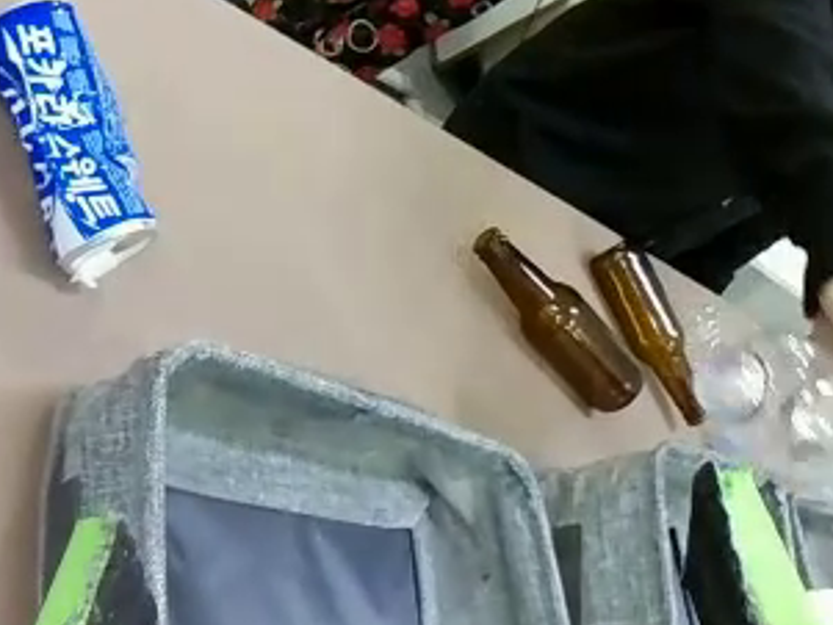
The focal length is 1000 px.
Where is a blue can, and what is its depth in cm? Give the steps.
Position in the image: (42, 67)
Edges: (21, 3), (116, 263)
Size in pixels = sqrt((116 - 21)^2 + (263 - 3)^2) = 277 px
True size: about 13.6 cm
Depth = focal length * true size / size in pixels = 1000 * 13.6 / 277 = 49.1 cm
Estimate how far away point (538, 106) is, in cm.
110.4
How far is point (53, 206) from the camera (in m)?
0.444
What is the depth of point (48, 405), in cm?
43.0
